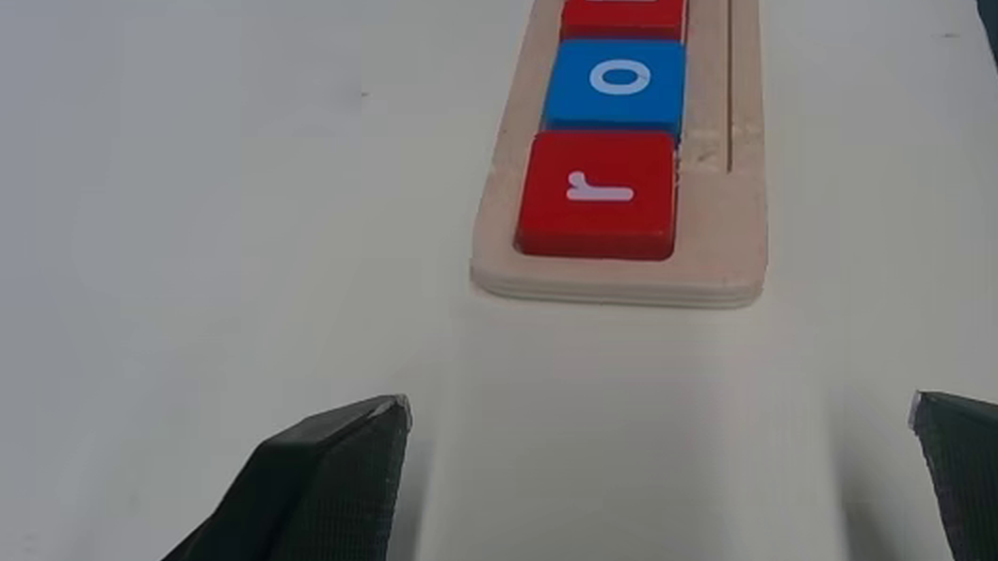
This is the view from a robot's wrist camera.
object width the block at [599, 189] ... 31 mm
